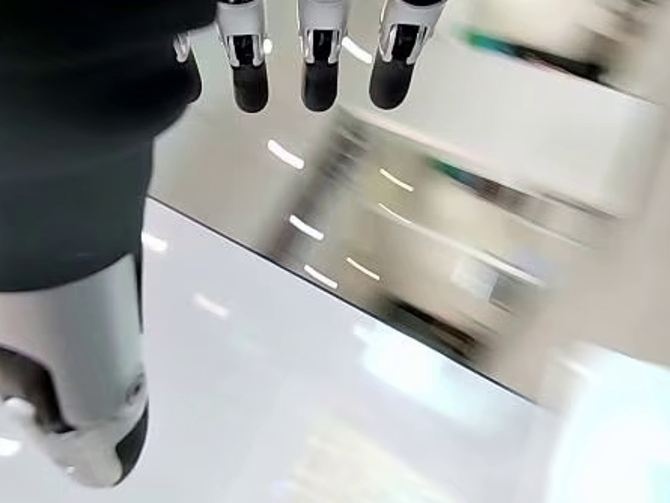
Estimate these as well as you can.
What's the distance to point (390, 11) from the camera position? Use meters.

Roughly 0.149 meters.

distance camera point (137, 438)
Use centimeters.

The camera is 8.3 centimeters from point (137, 438).

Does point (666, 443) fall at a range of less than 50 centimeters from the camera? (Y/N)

Y

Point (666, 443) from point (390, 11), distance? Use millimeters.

Best guess: 264 millimeters.

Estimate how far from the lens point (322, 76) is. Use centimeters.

It's roughly 18.2 centimeters from the lens.

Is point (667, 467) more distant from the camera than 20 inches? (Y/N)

N

